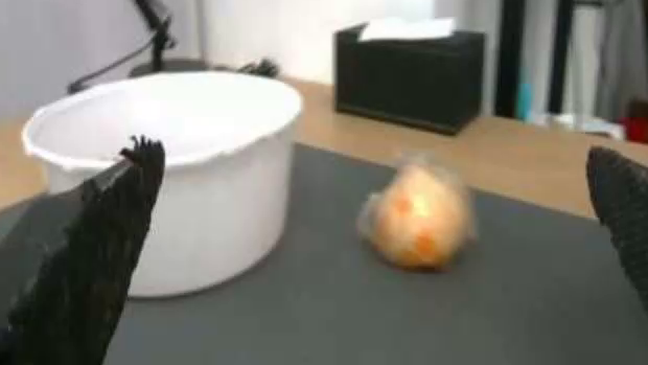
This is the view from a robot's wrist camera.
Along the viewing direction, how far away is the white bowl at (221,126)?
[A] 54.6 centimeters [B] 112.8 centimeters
[A]
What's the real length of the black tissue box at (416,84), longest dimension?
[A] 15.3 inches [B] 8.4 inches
[B]
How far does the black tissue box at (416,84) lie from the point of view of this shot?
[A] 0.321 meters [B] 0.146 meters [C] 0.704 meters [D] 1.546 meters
[C]
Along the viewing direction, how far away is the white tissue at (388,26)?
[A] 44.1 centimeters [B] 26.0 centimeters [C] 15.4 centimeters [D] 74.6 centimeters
[D]
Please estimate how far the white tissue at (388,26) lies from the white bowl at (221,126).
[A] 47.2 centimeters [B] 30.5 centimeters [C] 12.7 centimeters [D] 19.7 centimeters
[B]
